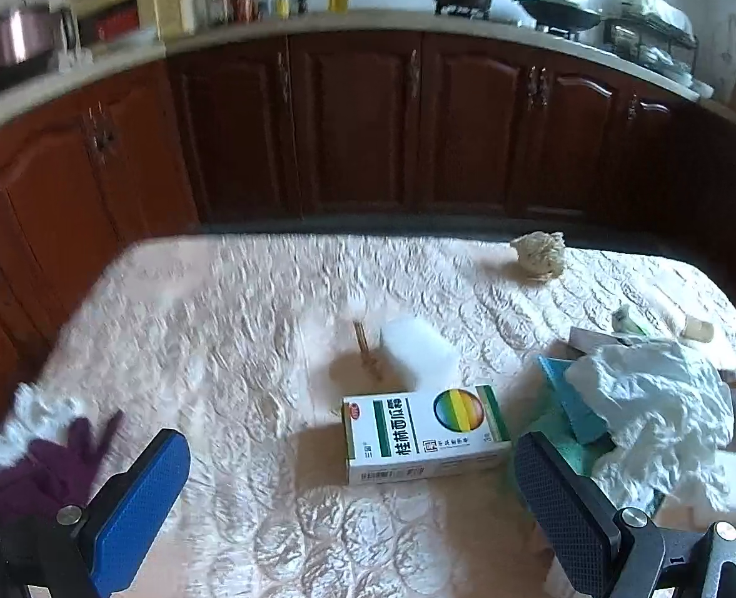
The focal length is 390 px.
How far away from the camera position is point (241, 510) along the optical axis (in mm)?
200

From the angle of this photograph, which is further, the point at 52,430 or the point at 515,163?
the point at 515,163

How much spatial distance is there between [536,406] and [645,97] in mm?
1507

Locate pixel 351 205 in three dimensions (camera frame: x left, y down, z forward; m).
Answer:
(0.056, -0.336, 1.359)

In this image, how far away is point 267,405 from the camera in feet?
0.853

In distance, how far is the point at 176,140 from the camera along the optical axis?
1.079 metres

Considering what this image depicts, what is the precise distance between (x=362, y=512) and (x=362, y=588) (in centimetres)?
4.8

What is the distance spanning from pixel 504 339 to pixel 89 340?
382 mm

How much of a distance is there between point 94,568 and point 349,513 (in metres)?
0.178

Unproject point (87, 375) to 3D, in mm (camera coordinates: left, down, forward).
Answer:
(243, 61, 265)

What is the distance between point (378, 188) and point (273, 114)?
0.445 m

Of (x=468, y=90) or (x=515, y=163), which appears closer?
(x=468, y=90)

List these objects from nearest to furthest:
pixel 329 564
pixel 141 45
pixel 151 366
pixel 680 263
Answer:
pixel 329 564, pixel 151 366, pixel 680 263, pixel 141 45

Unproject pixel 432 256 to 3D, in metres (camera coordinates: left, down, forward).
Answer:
(-0.068, -0.046, 0.403)

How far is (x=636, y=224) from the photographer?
1.444 m

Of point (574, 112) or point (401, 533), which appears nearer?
point (401, 533)

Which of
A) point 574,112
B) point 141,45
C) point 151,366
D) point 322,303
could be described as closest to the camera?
point 151,366

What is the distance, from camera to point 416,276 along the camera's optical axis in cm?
37.4

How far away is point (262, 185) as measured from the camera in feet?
4.181

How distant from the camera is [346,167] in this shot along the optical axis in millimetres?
1263

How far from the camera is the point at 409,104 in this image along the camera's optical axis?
112.3 centimetres

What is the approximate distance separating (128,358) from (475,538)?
0.990ft

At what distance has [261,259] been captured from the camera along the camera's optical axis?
394mm
